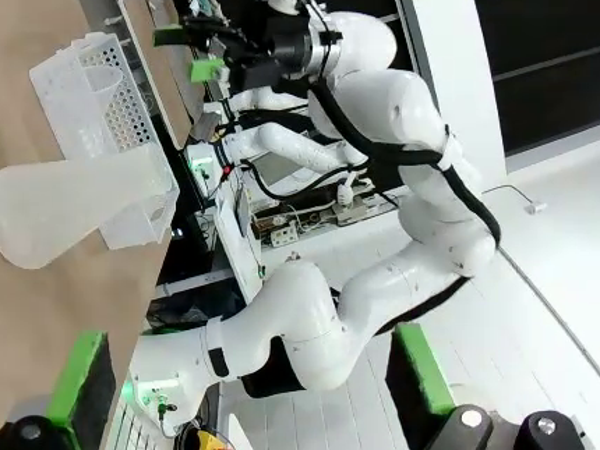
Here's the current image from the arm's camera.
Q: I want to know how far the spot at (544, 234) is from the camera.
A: That's 13.1 feet.
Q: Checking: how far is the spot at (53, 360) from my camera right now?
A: About 1.4 feet from the camera.
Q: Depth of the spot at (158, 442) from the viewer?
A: Approximately 2.9 feet.
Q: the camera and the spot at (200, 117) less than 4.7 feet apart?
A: nope
